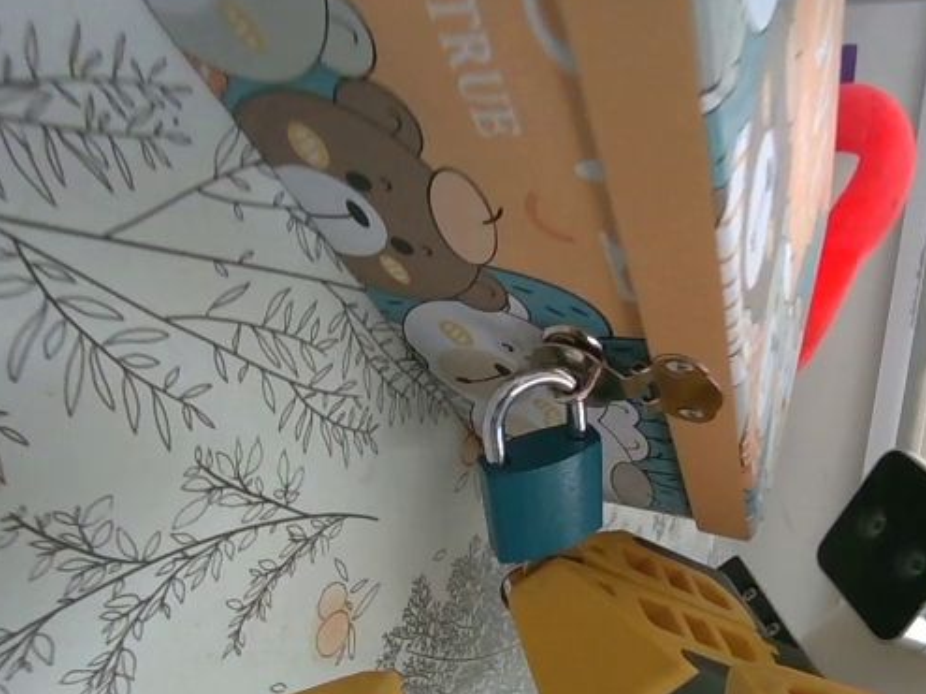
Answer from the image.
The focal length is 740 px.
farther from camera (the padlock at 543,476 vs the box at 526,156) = padlock
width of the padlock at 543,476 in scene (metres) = 0.024
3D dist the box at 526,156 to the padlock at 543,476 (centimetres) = 6.3
